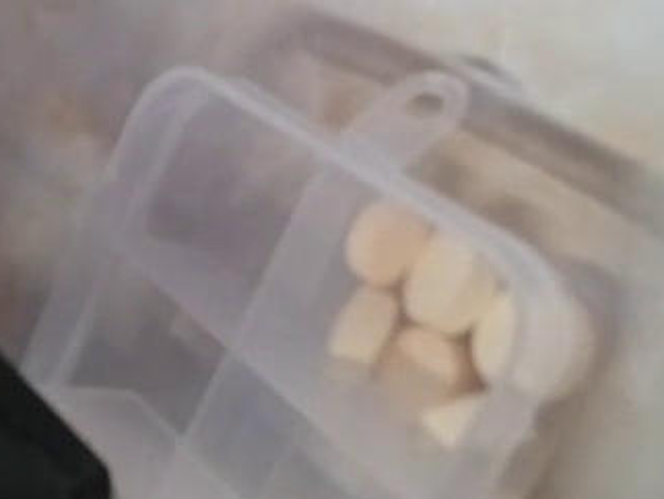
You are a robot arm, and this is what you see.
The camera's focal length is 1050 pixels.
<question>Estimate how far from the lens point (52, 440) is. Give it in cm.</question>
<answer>The depth is 11.8 centimetres.</answer>
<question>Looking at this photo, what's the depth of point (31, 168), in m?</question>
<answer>Close to 0.185 metres.</answer>
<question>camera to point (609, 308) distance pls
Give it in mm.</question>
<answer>Roughly 113 millimetres from the viewpoint.</answer>
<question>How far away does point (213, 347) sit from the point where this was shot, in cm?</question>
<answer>Looks like 14.8 centimetres.</answer>
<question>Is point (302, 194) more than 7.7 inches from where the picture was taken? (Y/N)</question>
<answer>N.</answer>
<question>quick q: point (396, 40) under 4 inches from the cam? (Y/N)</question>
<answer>N.</answer>
